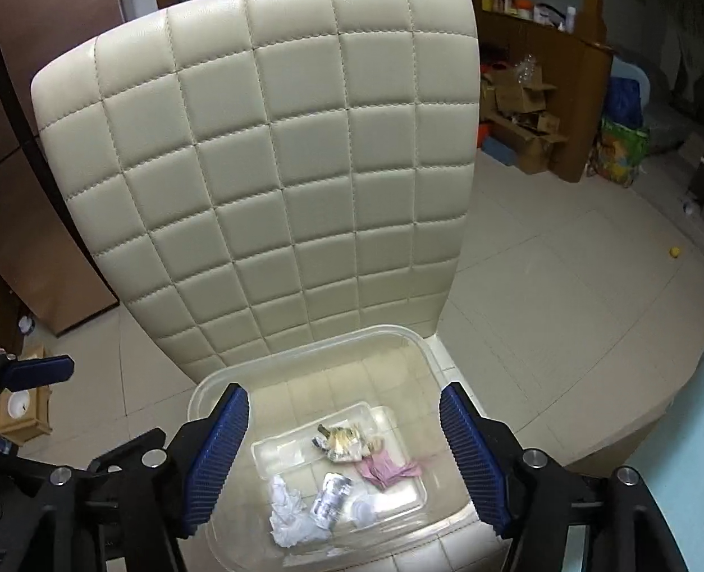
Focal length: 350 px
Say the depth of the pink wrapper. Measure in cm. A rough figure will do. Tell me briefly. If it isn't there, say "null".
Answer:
Somewhere near 40 cm.
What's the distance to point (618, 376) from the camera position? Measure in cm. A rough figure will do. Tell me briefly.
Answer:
About 93 cm.
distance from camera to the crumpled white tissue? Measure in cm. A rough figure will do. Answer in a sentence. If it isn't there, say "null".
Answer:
It's roughly 37 cm from the lens.
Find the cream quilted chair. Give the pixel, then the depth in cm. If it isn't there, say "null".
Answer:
(287, 170), 29 cm
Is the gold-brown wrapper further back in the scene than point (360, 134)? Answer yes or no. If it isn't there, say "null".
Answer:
yes
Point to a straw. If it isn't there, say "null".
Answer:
null
